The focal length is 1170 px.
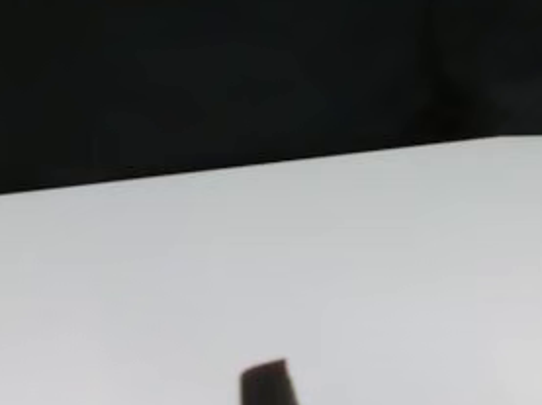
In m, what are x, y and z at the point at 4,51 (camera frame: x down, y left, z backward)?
(-0.067, 0.118, -0.516)

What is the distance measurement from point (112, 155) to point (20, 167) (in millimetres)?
43

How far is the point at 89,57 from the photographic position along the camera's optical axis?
1.732 ft

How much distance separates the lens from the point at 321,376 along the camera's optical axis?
0.38 metres

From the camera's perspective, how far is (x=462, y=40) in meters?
0.59

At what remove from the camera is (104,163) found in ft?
1.82

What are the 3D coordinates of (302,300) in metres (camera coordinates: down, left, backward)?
(0.036, -0.011, -0.431)

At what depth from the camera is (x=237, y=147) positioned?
57.2cm

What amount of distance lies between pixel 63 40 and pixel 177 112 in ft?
0.22

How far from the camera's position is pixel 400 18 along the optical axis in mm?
573

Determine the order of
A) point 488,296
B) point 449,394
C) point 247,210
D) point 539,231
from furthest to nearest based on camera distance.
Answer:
point 247,210, point 539,231, point 488,296, point 449,394

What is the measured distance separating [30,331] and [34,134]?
0.472 feet

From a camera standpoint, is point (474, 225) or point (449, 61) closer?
point (474, 225)

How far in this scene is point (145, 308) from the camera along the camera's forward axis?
432 millimetres

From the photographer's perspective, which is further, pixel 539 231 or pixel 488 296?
pixel 539 231

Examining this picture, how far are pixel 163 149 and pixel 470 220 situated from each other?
15.3 centimetres

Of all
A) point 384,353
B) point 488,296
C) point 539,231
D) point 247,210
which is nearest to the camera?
point 384,353

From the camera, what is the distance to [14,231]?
50.7 centimetres

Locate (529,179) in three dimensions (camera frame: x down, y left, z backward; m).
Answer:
(-0.011, -0.118, -0.541)

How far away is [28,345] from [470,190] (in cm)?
21.9

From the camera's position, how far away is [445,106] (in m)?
0.61

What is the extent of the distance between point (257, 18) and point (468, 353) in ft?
0.71

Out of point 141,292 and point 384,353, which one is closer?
point 384,353
